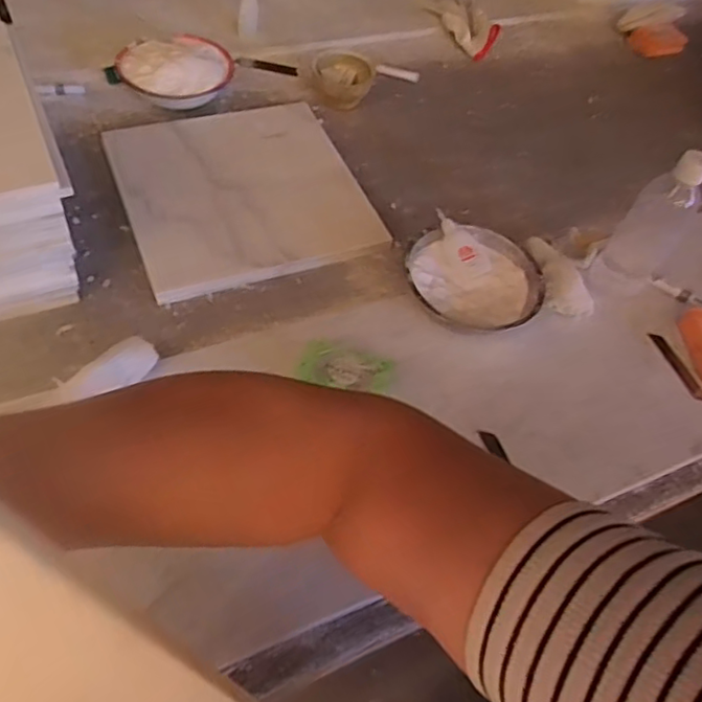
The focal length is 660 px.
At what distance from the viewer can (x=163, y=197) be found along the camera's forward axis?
821mm

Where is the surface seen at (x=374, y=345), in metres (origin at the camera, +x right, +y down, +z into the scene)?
(0.026, -0.007, 0.759)

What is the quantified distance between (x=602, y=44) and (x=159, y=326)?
40.87 inches

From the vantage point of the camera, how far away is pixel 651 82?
1.188 meters

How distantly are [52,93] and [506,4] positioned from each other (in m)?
0.895

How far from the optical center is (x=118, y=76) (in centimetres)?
91.4

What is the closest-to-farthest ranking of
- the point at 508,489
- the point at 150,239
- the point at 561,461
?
the point at 508,489, the point at 561,461, the point at 150,239

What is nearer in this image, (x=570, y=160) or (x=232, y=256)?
(x=232, y=256)

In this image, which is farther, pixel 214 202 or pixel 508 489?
pixel 214 202

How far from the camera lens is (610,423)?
0.751m

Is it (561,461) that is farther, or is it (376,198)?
(376,198)

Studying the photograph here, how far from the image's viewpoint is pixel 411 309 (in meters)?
0.769

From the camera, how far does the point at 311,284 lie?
796 mm

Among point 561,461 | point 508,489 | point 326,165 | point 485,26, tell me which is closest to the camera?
point 508,489

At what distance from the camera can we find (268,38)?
3.770ft

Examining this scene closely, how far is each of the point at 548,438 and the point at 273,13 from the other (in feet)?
2.902

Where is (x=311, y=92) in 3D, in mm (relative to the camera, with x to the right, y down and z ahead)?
(-63, -410, 1016)

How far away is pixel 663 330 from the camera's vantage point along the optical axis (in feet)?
2.760

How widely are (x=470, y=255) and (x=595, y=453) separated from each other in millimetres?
265

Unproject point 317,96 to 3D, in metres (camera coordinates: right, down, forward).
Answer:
(-0.053, -0.403, 1.016)

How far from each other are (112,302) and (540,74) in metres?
0.888

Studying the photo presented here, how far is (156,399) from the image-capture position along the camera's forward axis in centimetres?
25.3

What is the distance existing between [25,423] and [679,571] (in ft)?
0.755
